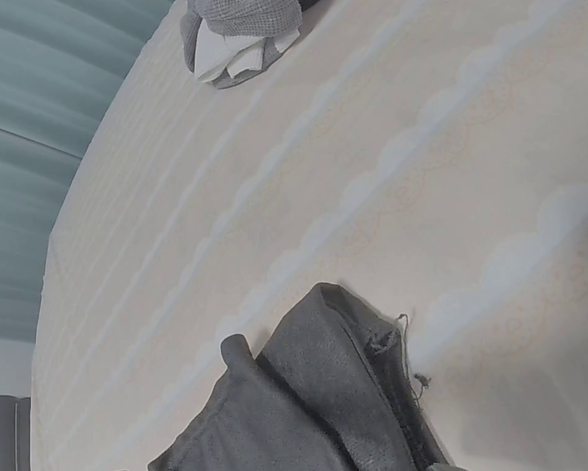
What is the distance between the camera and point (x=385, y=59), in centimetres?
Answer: I'd say 19 cm.
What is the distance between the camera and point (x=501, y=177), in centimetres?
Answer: I'd say 12 cm.
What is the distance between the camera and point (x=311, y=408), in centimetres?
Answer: I'd say 12 cm.
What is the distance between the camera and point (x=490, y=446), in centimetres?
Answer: I'd say 9 cm.
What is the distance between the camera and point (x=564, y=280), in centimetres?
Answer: I'd say 9 cm.
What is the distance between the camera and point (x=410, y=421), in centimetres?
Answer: I'd say 10 cm.
